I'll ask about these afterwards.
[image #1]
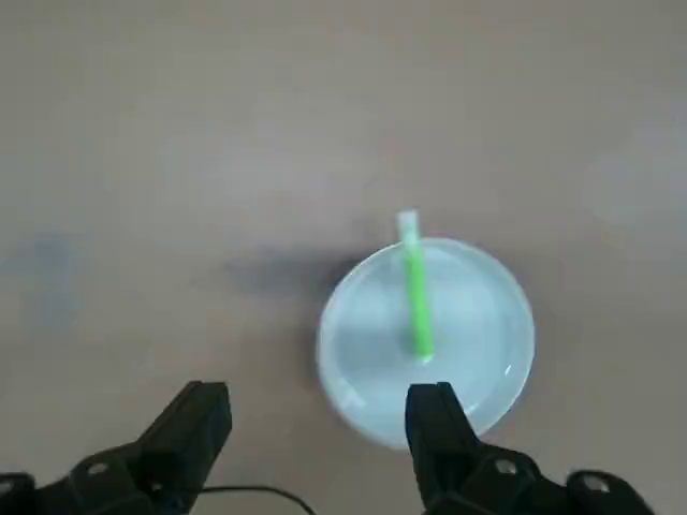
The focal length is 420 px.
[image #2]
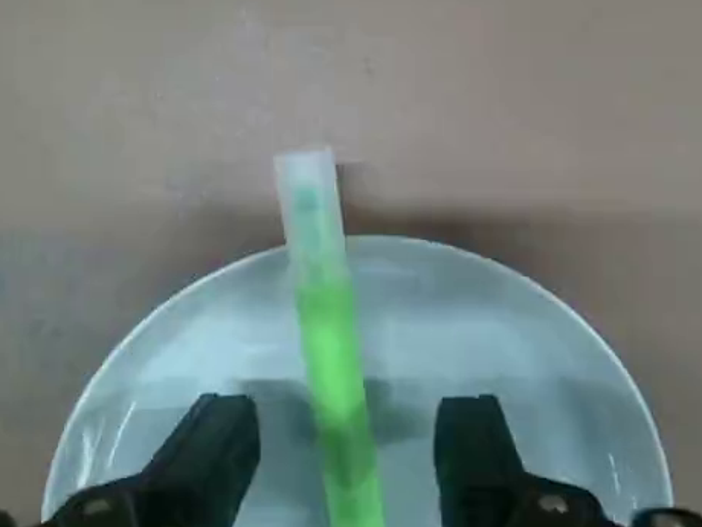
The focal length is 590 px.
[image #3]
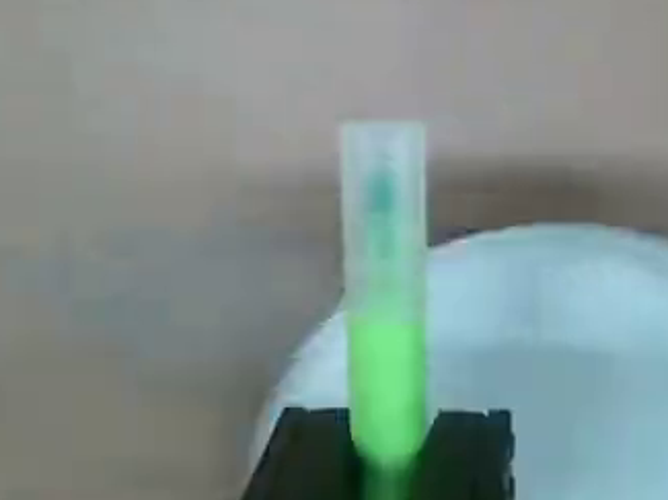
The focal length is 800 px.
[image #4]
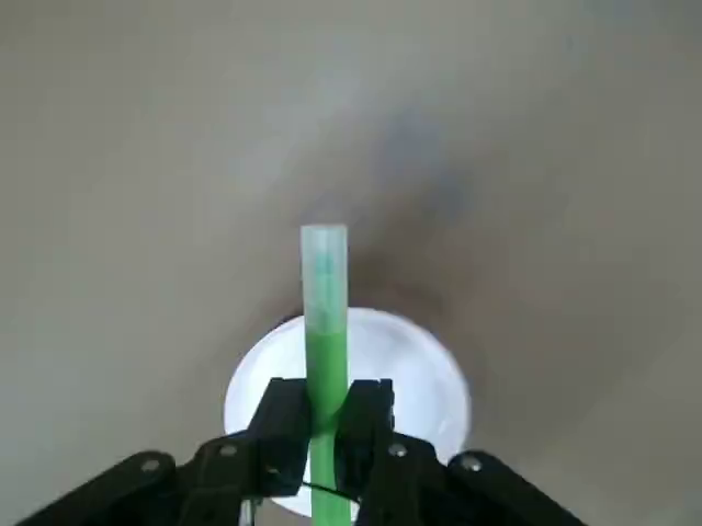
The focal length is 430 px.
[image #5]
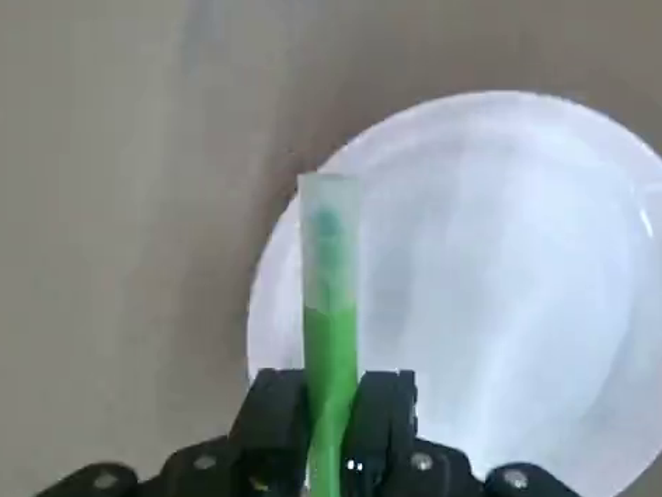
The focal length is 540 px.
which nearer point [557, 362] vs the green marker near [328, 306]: The green marker near [328, 306].
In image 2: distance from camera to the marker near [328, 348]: 16.4 cm.
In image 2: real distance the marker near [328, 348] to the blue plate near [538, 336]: 6.5 cm.
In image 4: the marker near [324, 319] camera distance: 12.5 cm.
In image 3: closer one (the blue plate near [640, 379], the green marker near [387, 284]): The green marker.
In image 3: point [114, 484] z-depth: 29.1 cm.
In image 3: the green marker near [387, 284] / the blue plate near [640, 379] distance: 16.5 cm.
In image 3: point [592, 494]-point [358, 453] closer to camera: Point [358, 453].
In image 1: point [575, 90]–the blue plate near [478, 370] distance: 26.2 cm.
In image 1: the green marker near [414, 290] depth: 36.1 cm.
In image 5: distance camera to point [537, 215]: 20.7 cm.
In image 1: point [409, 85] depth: 35.6 cm.
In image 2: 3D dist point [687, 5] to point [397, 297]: 13.2 cm.
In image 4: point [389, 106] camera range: 28.8 cm.
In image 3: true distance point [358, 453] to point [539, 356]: 14.0 cm.
